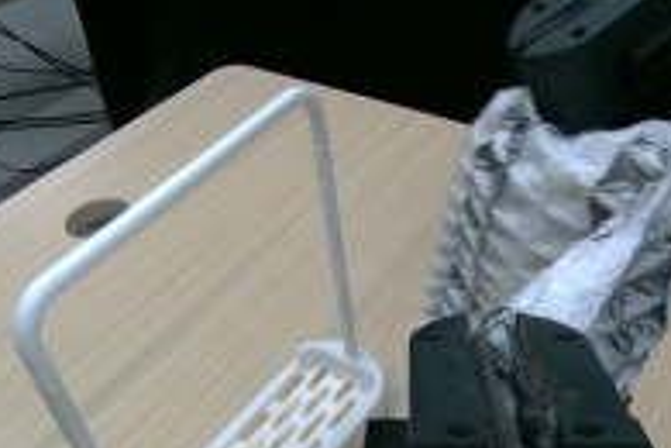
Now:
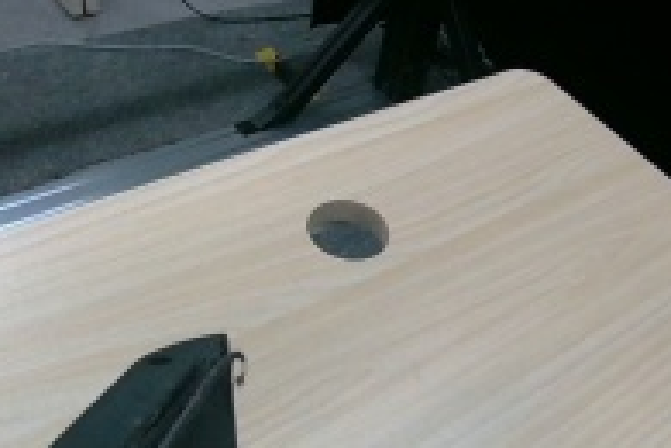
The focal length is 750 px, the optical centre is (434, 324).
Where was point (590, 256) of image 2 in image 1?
[297, 166]
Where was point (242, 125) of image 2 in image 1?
hidden
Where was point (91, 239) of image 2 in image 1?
out of view
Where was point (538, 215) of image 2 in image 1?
[251, 155]
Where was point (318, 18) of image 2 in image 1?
hidden
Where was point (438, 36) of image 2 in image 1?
hidden
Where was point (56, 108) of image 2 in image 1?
out of view
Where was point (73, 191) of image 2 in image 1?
out of view
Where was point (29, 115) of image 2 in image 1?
out of view
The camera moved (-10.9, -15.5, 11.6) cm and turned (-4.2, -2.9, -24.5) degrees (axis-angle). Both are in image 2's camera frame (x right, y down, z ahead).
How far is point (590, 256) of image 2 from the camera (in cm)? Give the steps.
Same point in image 1: (297, 166)
Lens distortion: small
Corrected for the turn = (297, 166) rotated by (4.2, 2.9, 24.5) degrees = (423, 75)
Shift in y = 75 − 256 = -181 px
Pixels from centre = 75 − 324 = -249 px
Depth = (focal length × move down − pixels from centre × move ahead) ÷ shift = (750 × (-15.5) − (-249) × 11.6) ÷ (-181) = (-11625 − (-2888.4)) ÷ (-181) = -8736.6 ÷ (-181) = 48.3 cm
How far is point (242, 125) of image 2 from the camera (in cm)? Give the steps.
Same point in image 1: hidden, so can't triangulate
Depth ≈ 139.0 cm
